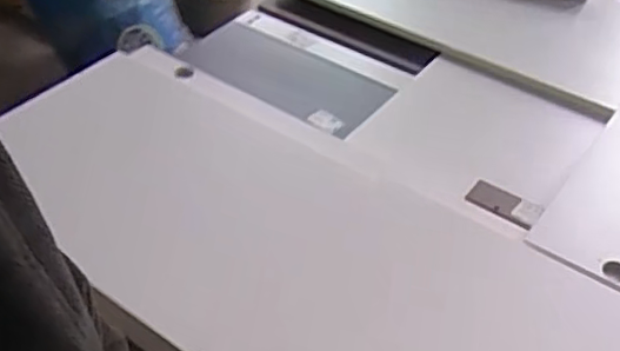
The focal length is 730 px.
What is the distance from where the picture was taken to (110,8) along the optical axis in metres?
2.408

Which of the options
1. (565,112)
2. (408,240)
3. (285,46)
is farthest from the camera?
(285,46)

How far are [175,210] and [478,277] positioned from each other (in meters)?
0.465

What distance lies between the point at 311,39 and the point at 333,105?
0.263 m

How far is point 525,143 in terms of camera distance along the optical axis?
52.82 inches

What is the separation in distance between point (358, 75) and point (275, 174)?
14.44 inches

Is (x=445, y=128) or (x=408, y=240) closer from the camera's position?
(x=408, y=240)

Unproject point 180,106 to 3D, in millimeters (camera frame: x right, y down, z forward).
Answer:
(-222, -118, 1251)

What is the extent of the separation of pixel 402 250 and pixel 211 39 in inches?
28.37

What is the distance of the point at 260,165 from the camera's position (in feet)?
3.789

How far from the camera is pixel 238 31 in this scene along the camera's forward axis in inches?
61.94

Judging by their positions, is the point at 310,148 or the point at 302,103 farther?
the point at 302,103

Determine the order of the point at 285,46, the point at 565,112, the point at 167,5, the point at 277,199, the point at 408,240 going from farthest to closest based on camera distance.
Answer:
the point at 167,5
the point at 285,46
the point at 565,112
the point at 277,199
the point at 408,240

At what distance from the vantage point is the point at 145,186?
114.0 centimetres

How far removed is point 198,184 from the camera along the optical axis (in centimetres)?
115.8

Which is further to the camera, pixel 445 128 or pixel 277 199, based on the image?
pixel 445 128

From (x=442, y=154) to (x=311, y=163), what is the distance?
15.39 inches

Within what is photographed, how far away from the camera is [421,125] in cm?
142.6

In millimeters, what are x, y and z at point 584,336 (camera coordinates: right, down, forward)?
(349, 205, 923)

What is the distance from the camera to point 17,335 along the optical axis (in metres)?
0.249

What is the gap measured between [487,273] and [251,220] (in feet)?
1.189

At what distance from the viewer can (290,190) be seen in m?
1.121

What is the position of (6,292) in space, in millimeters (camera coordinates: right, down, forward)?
(-102, 39, 246)
